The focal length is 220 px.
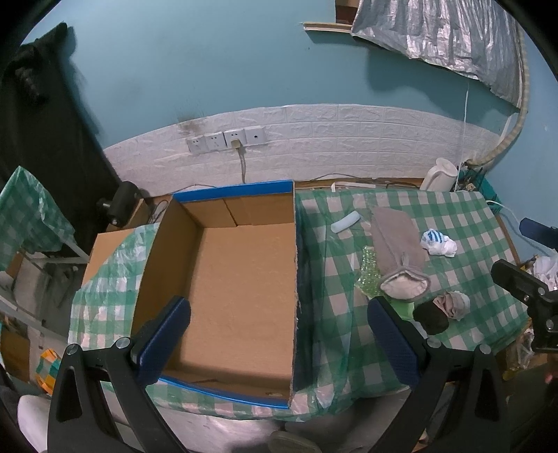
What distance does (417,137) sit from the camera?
730mm

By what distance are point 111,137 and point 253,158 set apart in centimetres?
71.2

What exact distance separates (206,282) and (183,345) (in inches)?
4.93

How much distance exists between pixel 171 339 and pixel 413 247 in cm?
37.5

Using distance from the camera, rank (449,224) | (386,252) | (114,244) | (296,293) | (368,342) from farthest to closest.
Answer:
(114,244) → (449,224) → (386,252) → (368,342) → (296,293)

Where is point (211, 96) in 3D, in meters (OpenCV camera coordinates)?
(-0.242, -0.508, 0.635)

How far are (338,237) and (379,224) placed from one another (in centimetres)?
8.5

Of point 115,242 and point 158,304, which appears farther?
point 115,242

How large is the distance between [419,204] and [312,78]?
1.766ft

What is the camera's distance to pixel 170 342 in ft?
0.258

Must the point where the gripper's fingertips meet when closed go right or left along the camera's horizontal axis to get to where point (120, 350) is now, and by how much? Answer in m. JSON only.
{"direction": "left", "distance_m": 0.060}

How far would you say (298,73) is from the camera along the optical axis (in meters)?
0.572

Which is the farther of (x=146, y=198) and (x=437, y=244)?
(x=146, y=198)

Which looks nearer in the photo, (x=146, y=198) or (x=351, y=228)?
(x=351, y=228)

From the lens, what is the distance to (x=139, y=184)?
962 millimetres

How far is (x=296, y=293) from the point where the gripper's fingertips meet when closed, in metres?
0.099

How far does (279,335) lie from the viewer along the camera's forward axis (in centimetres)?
30.7

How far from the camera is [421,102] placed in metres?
0.589

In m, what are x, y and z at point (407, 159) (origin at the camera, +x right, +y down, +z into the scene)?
(0.614, -0.360, 0.835)

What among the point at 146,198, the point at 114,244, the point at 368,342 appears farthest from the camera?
the point at 146,198

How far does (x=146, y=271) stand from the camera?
28.0 centimetres

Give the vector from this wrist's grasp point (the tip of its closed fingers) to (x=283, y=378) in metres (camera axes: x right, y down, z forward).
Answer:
(0.008, 0.179, 0.137)

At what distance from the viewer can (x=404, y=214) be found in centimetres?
39.5

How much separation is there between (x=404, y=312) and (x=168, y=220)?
1.452ft

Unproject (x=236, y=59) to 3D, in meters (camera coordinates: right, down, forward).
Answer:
(-0.138, -0.582, 0.524)

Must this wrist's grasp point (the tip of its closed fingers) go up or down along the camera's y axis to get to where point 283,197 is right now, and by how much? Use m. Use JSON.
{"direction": "up", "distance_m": 0.096}

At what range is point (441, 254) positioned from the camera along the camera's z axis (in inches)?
13.64
